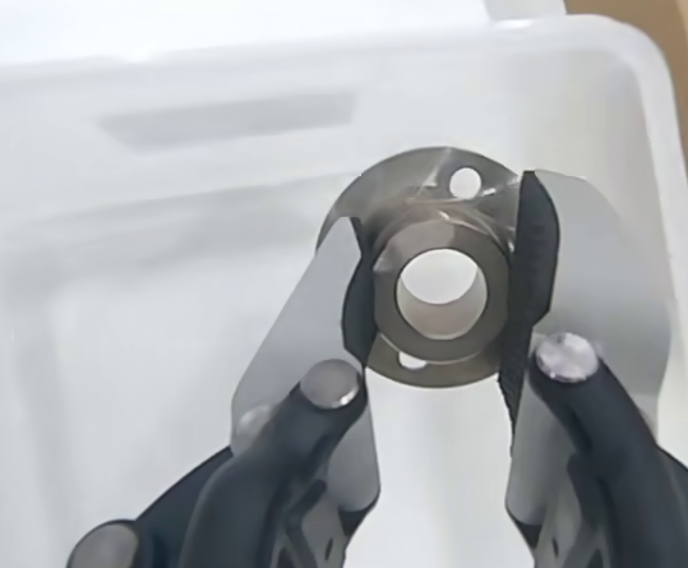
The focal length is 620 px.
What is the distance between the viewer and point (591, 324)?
83mm

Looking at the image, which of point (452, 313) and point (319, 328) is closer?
point (319, 328)

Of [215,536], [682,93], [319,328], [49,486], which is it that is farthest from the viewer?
[49,486]

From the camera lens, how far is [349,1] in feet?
0.732

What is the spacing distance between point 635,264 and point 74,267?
0.620 ft

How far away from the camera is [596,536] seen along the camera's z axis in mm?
68

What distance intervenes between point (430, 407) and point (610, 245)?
152mm

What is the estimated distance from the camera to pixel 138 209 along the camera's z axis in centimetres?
22.3

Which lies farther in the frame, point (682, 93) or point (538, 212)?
point (682, 93)

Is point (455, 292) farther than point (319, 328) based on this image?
Yes

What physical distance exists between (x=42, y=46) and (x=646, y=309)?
0.710 ft

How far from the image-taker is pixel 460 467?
234 mm

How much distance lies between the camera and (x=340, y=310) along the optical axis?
0.332 feet

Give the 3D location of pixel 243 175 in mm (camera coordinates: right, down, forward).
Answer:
(-36, -37, 225)

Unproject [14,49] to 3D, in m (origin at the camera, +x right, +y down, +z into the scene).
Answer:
(-0.112, -0.078, 0.218)

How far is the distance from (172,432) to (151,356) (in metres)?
0.026

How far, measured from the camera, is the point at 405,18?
8.84 inches

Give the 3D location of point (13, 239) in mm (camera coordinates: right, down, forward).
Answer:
(-107, -14, 221)

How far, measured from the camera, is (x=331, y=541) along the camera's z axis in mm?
91

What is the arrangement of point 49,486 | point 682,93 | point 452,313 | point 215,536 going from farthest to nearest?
point 49,486 → point 682,93 → point 452,313 → point 215,536

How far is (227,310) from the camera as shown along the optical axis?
227 mm

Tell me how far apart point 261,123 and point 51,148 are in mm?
68

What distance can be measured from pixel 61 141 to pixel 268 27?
0.079 m
